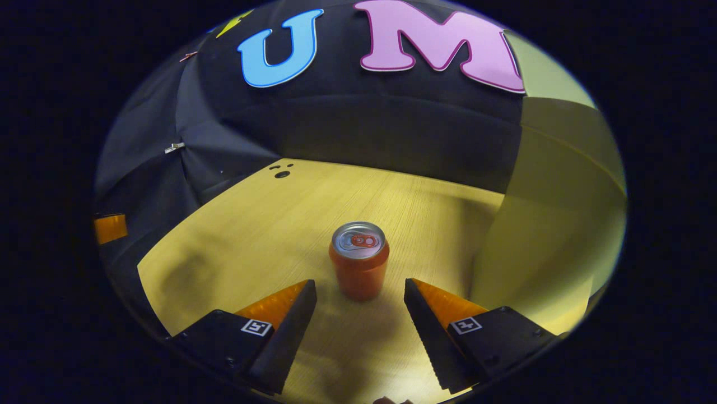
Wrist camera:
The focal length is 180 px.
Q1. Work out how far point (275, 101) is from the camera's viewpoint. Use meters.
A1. roughly 0.412m

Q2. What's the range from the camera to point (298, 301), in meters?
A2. roughly 0.103m

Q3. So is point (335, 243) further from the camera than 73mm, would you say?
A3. yes

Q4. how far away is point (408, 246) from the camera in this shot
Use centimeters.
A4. roughly 30.0cm

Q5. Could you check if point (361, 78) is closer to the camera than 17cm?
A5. no

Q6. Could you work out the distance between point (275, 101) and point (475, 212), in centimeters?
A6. roughly 65.1cm

